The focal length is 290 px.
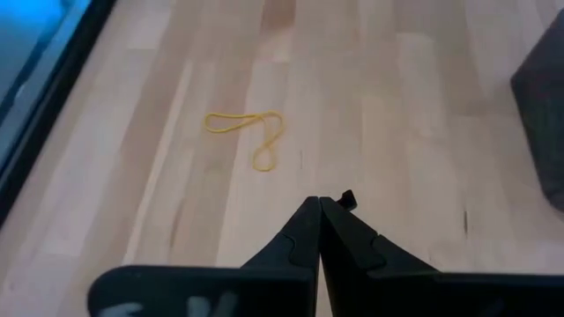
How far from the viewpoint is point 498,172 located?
29.3 cm

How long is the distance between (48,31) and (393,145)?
0.51 meters

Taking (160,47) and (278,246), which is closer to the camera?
(278,246)

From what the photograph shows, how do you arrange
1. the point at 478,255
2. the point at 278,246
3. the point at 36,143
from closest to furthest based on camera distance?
the point at 278,246
the point at 478,255
the point at 36,143

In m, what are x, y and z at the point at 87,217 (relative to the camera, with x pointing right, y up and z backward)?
(-0.211, -0.059, -0.303)

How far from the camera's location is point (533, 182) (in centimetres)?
28.6

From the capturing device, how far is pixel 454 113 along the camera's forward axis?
326 millimetres

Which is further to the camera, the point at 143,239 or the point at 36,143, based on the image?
the point at 36,143

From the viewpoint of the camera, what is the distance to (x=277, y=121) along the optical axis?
0.34 metres

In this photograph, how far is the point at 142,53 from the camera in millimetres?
401

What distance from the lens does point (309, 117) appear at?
1.107 ft

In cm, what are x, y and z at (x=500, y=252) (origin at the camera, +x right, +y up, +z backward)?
(20.0, -8.4, -26.1)

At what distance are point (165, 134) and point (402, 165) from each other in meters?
0.27

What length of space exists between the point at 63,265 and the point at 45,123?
0.594ft

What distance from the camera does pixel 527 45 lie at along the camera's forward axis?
36.1 centimetres

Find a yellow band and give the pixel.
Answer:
[249, 120]

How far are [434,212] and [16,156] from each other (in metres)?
0.46

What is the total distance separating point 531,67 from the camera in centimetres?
30.2
